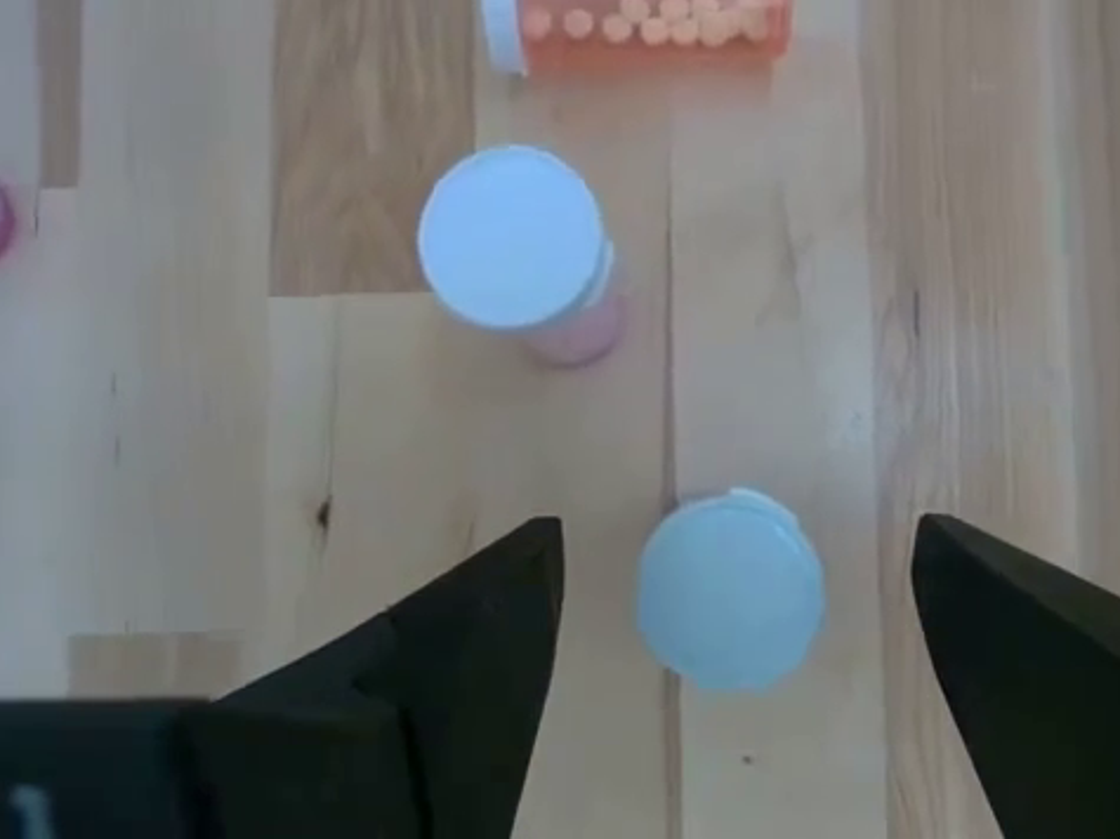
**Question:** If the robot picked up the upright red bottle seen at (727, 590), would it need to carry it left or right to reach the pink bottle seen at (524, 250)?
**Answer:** left

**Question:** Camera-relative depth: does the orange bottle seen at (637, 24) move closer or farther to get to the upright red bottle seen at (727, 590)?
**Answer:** closer

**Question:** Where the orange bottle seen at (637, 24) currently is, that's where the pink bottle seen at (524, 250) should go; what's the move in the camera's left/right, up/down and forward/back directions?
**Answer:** right by 0.013m, up by 0.063m and forward by 0.062m

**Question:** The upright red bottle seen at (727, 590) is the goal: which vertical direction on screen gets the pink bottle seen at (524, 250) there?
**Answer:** down

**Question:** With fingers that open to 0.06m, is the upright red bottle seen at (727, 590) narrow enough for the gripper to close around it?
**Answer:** yes

